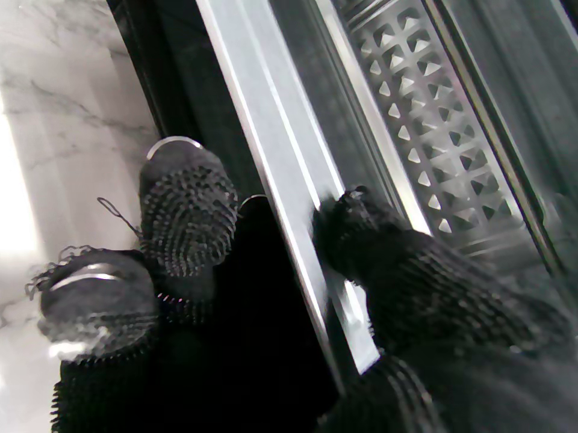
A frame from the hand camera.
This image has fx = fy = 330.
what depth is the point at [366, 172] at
Approx. 28.4 cm.
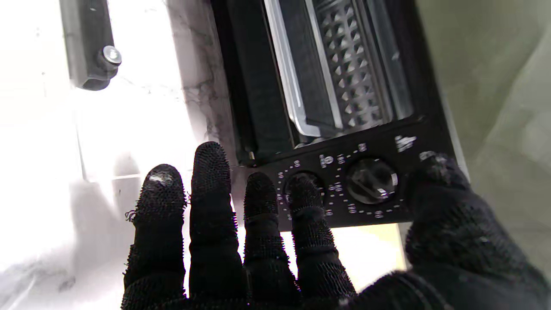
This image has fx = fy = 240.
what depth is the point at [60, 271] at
Approx. 12.1 cm.
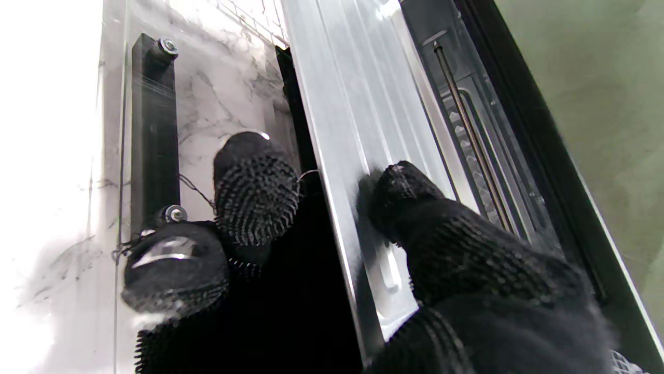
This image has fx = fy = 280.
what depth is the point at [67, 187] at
Approx. 12.8 cm.
